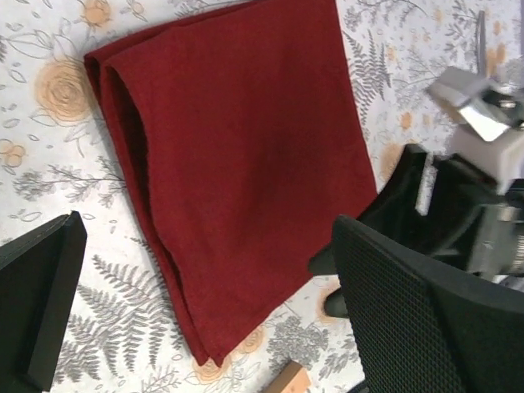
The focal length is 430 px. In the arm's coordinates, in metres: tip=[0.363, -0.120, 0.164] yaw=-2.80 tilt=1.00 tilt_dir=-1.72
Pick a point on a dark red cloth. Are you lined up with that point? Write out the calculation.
Dark red cloth: at (222, 85)
Where the gripper would land if lowered vertically: (65, 188)
Offset right in the picture ≈ 0.119 m
Offset up in the picture ≈ 0.075 m
Picture right, in the arm's axes = (cos(yaw), sin(yaw)) = (cos(-2.80), sin(-2.80)) = (-0.942, -0.335)
Picture up, in the arm's axes = (-sin(yaw), cos(yaw)) = (0.335, -0.942)
Move = offset right × picture right + offset up × picture up = 0.119 × (-0.942, -0.335) + 0.075 × (0.335, -0.942) = (-0.087, -0.111) m
Goal = tip + move = (0.363, -0.120) + (-0.087, -0.111) = (0.276, -0.231) m
Distance to move = √((-0.087)² + (-0.111)²) = 0.141 m
Lined up (within 0.02 m)? 0.141 ≥ 0.02, so no
